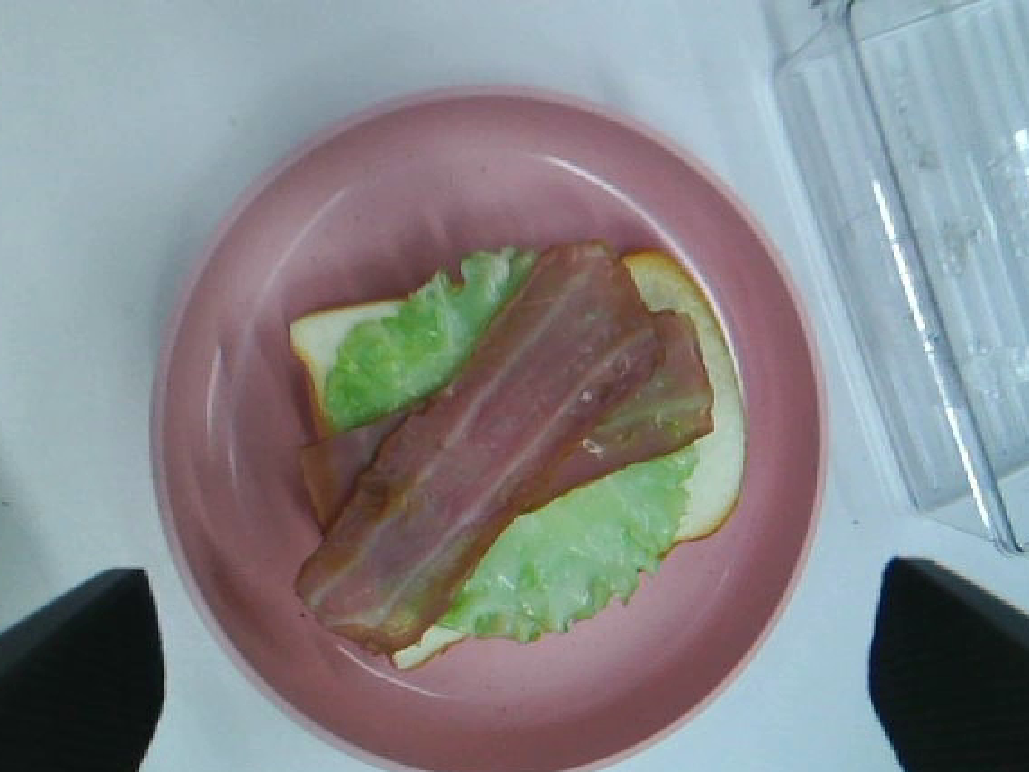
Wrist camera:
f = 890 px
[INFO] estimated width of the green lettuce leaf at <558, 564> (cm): 3.6
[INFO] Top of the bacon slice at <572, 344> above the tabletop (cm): 4.1
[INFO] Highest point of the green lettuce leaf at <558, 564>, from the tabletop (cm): 3.1
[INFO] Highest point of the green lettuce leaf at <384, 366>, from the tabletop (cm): 3.1
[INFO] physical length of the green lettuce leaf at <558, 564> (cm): 8.5
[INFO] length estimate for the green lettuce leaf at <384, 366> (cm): 7.1
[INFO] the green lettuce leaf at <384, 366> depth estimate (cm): 26.1
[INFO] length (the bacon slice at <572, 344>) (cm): 13.3
